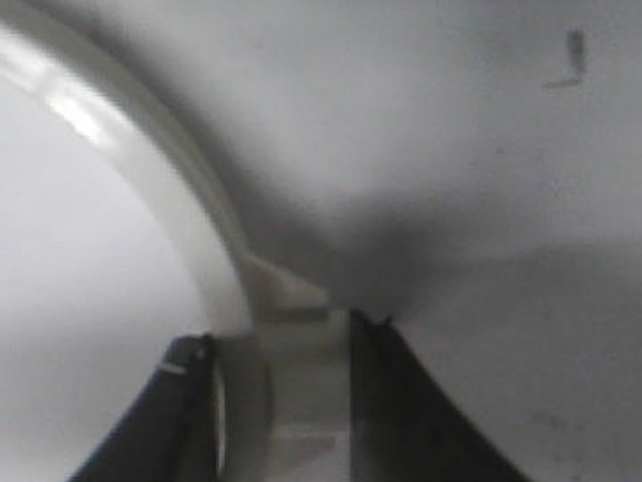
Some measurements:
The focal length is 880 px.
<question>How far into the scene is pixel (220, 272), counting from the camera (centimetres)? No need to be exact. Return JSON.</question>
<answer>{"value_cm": 12}</answer>
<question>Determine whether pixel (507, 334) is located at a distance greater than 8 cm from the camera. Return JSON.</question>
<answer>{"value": true}</answer>
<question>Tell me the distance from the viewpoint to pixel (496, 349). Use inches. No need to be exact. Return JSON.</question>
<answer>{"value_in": 6}</answer>
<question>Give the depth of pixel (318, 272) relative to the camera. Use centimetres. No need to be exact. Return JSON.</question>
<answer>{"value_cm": 13}</answer>
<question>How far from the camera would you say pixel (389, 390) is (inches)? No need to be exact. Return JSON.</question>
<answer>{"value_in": 4}</answer>
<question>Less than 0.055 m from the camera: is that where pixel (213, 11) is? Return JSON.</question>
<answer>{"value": false}</answer>
